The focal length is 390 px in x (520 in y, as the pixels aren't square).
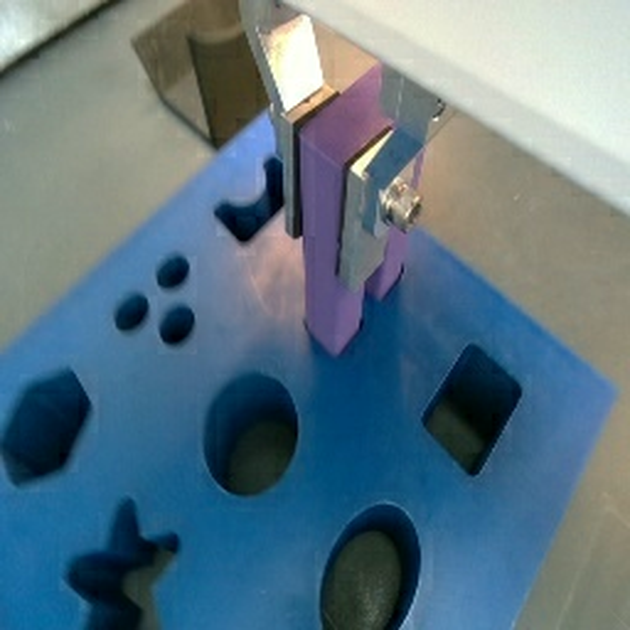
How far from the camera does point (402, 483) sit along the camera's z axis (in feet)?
0.52

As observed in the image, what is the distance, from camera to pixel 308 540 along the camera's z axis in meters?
0.15

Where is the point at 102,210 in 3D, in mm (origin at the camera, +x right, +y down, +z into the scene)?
(-161, -63, 299)

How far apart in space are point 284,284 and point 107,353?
0.304 ft

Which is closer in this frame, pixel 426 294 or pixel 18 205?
pixel 426 294

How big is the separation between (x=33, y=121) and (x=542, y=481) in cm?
43.8

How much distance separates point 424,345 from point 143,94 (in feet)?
1.04

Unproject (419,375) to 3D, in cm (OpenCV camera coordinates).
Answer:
(5.2, 2.0, 17.8)

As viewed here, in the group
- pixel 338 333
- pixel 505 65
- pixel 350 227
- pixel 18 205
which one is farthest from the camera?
pixel 18 205

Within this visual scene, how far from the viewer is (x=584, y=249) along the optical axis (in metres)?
0.26

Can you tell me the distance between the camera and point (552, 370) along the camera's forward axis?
0.17 m

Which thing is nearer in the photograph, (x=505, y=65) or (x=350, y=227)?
(x=505, y=65)

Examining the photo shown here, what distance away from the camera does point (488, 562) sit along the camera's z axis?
0.15 meters

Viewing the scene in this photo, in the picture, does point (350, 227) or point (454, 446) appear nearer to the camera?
point (350, 227)

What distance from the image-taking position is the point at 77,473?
0.554 ft

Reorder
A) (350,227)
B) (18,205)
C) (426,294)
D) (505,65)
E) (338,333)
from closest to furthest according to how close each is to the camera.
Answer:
1. (505,65)
2. (350,227)
3. (338,333)
4. (426,294)
5. (18,205)

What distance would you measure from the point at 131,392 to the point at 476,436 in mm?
182

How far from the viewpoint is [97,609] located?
0.15 m

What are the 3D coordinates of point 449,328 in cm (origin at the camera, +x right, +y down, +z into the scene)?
(6.9, 0.4, 18.7)

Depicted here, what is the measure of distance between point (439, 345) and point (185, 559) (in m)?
0.13

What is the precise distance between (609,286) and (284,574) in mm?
244

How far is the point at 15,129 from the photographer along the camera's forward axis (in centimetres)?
34.6

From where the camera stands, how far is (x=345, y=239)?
13.4 centimetres
